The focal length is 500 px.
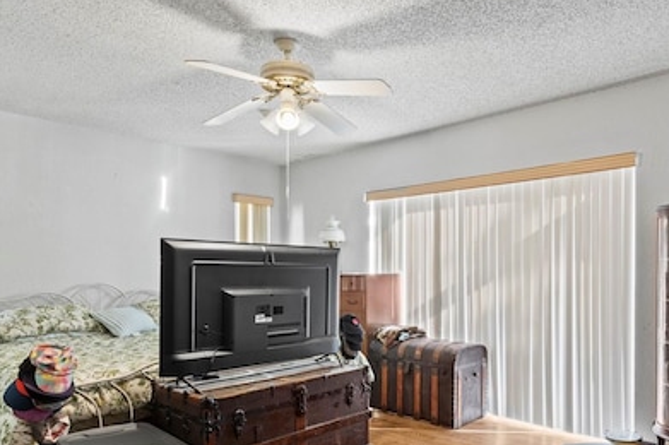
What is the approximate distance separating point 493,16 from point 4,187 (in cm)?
399

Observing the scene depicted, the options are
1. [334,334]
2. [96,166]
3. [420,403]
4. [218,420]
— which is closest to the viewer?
[218,420]

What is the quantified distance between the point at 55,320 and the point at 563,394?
3.97 metres

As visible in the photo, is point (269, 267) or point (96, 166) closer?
point (269, 267)

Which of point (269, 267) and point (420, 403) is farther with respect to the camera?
point (420, 403)

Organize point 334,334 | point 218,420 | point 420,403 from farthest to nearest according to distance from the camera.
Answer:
point 420,403
point 334,334
point 218,420

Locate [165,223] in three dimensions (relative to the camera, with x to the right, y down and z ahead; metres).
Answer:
(-1.69, 0.03, 5.31)

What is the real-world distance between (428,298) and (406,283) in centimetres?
30

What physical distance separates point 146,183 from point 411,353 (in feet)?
10.1

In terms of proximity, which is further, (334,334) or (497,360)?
(497,360)

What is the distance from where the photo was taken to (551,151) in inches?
148

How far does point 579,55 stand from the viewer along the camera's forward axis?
2.97m

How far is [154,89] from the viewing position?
3.83 metres

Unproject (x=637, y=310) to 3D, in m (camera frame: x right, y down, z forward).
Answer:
(2.07, 0.60, 3.21)

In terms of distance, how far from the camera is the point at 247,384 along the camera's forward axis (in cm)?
252

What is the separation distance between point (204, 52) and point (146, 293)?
111 inches

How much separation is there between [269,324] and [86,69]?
6.95ft

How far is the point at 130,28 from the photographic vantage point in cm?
289

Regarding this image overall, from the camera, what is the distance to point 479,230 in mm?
4212

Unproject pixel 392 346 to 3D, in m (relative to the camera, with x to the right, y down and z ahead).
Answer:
(0.52, 1.09, 4.27)

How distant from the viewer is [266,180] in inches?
244

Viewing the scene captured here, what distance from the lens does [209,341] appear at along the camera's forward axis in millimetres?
2434

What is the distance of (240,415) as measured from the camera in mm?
2338
